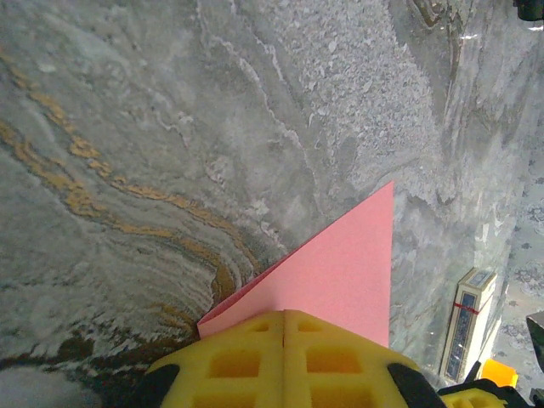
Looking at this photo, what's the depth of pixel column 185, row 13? 5.8 centimetres
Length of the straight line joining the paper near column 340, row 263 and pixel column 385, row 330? 7.1 centimetres
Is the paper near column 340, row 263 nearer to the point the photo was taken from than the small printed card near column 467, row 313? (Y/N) Y
